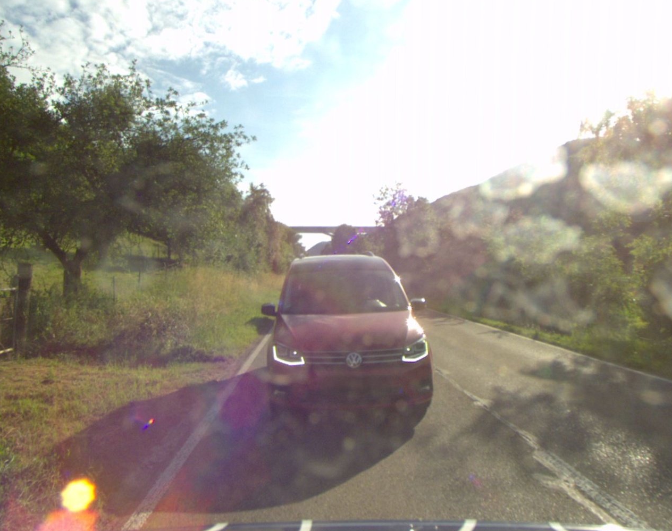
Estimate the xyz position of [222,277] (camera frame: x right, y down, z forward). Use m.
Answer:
(-6.39, 0.72, 26.30)

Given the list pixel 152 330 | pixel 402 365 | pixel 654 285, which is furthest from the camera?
pixel 654 285

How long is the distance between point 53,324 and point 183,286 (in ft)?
33.7

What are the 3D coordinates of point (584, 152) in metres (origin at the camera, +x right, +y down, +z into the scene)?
(8.95, -4.08, 18.38)

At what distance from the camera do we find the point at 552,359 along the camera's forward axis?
29.8 feet

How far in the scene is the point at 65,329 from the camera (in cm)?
947

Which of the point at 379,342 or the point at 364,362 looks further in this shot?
the point at 379,342

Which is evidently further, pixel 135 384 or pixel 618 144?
pixel 618 144

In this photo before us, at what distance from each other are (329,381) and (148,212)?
30.9 ft

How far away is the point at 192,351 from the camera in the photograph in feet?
30.4

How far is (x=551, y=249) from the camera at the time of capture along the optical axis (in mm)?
18530

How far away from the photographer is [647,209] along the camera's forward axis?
15.9m

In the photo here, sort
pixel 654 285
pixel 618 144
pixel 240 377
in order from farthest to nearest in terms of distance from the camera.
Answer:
pixel 618 144 → pixel 654 285 → pixel 240 377

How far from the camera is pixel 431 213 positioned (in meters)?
62.7

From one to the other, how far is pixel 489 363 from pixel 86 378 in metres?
6.82

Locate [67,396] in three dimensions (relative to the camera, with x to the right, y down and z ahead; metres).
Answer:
(-3.71, 1.79, 6.36)

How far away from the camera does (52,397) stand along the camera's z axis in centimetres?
606

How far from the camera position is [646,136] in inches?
545

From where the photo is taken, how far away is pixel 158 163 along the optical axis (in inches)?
485

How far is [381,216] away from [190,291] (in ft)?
138

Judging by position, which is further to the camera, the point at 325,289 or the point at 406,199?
the point at 406,199

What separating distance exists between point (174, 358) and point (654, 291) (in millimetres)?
12219

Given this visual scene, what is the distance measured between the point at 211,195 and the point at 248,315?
530 centimetres
